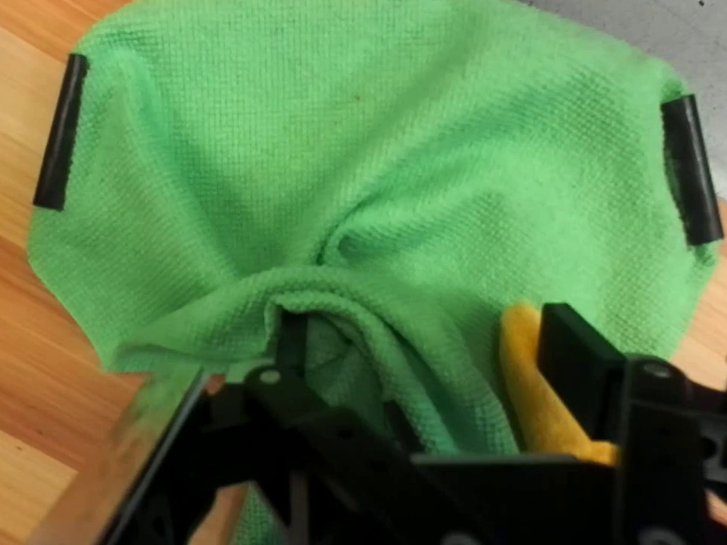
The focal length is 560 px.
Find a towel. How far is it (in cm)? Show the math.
Position in the image: (277, 151)
Edge pixels: (29, 227), (720, 227)
Span in pixels = 720 - 29 = 691 px
Actual span ≈ 21.4 cm
Depth = focal length * actual span / span in pixels = 560 * 21.4 / 691 = 17.3 cm
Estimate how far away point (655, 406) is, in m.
0.101
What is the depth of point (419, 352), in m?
0.162
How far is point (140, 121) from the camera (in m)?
0.167
